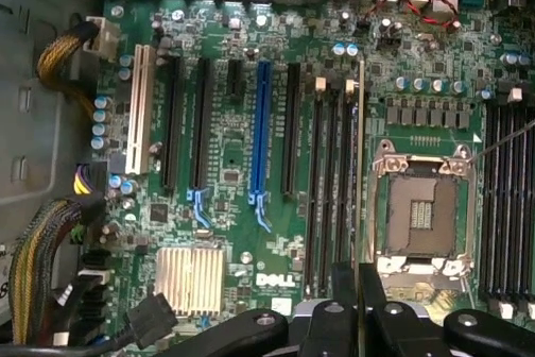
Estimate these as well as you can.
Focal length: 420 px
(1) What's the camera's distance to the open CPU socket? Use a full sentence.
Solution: By my estimate, the open CPU socket is 29.6 centimetres from the camera.
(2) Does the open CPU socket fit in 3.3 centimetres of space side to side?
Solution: no
